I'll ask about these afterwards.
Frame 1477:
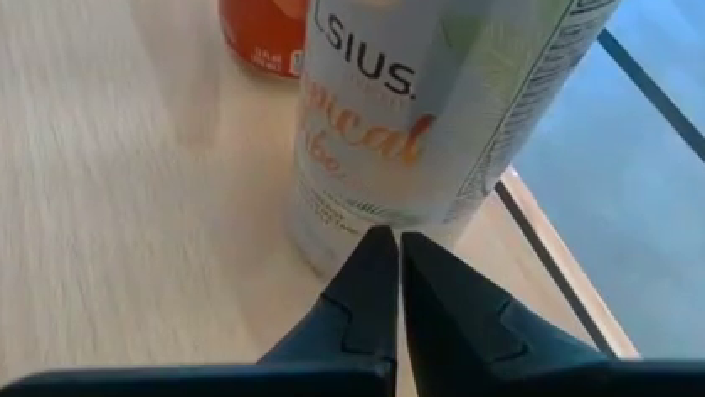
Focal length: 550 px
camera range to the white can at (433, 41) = 0.10 m
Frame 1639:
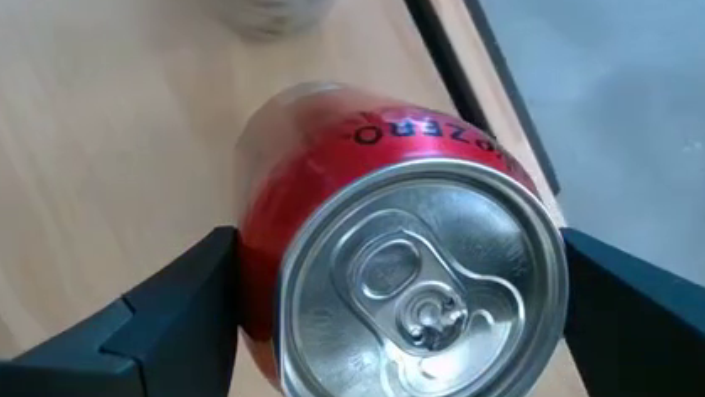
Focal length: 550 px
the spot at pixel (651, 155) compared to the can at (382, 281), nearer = the can at (382, 281)
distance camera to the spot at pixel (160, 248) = 0.22 m
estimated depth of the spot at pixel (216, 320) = 0.08 m
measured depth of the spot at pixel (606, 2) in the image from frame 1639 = 1.26 m
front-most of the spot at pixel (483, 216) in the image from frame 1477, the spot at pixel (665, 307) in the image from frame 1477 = the spot at pixel (483, 216) in the image from frame 1477
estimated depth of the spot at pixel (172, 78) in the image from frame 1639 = 0.22 m
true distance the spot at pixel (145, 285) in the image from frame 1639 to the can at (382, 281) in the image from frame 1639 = 0.04 m
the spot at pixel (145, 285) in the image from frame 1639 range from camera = 0.08 m
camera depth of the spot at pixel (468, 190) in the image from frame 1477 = 0.14 m
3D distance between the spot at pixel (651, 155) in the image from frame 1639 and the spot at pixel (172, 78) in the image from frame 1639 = 1.34 m
